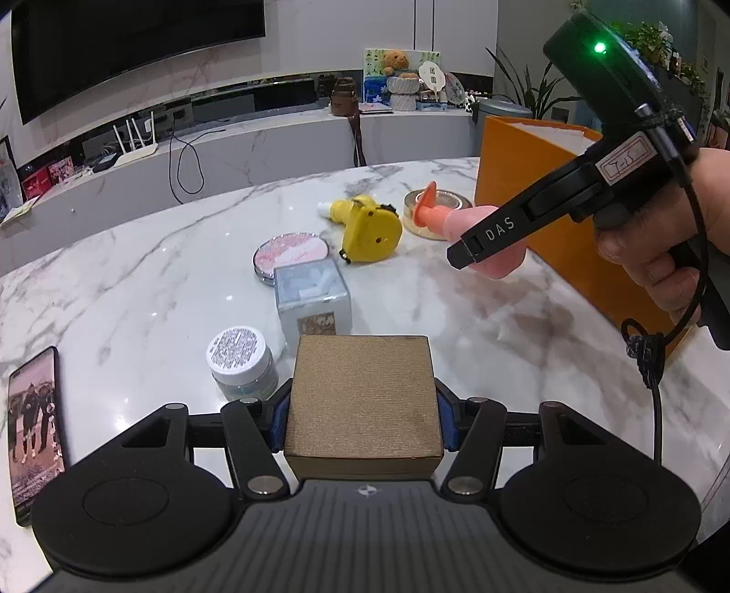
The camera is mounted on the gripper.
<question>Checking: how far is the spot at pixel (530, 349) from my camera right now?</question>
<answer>22.5 centimeters</answer>
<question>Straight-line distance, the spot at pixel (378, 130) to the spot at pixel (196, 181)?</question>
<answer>75.2 centimeters</answer>
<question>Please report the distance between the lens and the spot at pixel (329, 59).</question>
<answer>120.3 centimeters</answer>
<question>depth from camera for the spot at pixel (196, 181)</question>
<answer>114.4 centimeters</answer>
